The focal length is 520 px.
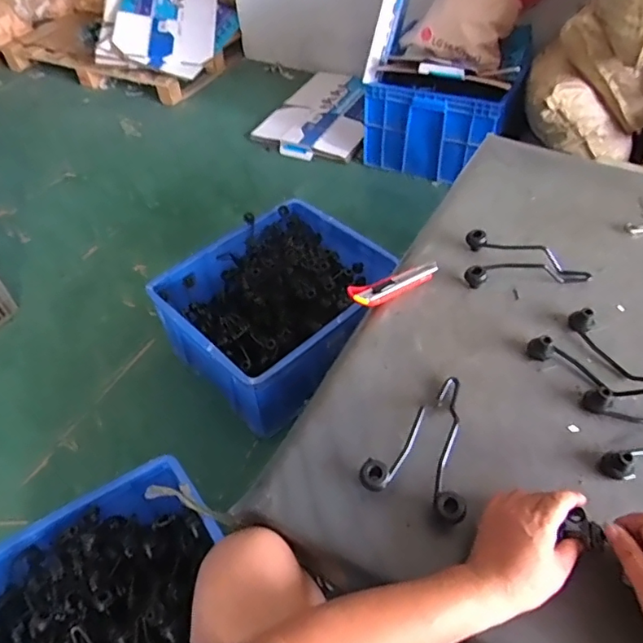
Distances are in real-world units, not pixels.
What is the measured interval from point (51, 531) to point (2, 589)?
131mm

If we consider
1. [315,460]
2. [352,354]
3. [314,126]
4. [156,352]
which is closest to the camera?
[315,460]

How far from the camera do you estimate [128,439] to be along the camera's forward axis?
145.9 centimetres

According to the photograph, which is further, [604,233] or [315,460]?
[604,233]

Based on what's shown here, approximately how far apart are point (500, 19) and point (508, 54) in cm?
26.9

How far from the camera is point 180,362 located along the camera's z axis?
1.613 metres

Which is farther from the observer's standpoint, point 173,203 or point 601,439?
point 173,203

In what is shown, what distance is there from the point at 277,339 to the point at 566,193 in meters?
0.783

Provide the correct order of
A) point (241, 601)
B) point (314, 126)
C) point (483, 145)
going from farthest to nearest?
point (314, 126)
point (483, 145)
point (241, 601)

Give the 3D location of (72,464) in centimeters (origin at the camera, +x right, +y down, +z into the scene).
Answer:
(-68.7, 39.3, 142.7)

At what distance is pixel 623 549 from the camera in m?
0.508

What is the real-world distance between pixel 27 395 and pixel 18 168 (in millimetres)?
1109

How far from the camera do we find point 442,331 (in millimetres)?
766

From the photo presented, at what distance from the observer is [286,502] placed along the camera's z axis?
59.5cm

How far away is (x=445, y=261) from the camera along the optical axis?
2.799 feet

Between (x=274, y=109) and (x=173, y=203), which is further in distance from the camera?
(x=274, y=109)

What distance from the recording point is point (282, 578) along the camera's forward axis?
53.8 centimetres

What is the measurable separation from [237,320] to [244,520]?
35.73 inches

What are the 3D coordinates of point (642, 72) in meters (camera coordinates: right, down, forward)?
(1.029, -0.799, 1.660)

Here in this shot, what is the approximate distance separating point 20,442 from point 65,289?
23.18 inches

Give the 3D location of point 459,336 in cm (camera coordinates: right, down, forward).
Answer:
(20.3, 2.2, 76.1)

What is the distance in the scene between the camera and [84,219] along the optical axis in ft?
6.809

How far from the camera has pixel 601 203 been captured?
95.4 cm
